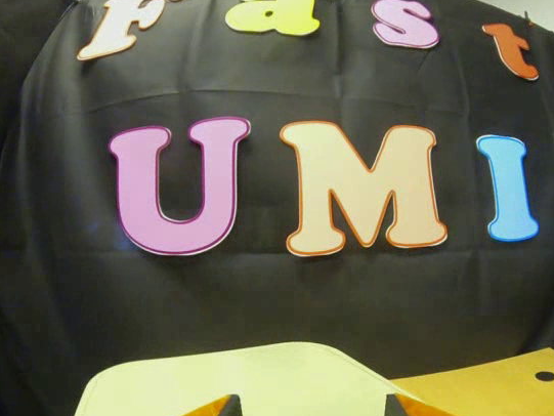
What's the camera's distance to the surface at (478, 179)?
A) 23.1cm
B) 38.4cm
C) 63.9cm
C)

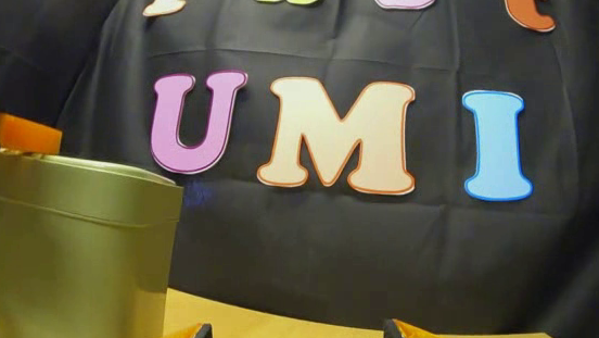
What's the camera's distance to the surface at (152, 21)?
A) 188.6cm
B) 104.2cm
B)

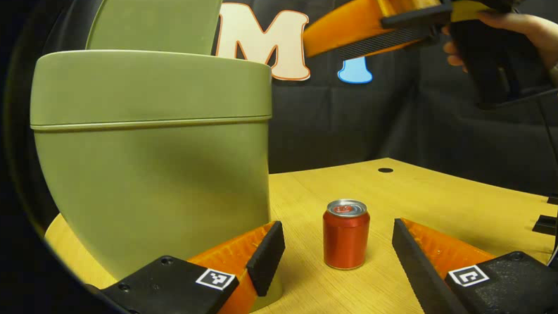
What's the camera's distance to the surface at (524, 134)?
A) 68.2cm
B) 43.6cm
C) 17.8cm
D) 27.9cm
B)

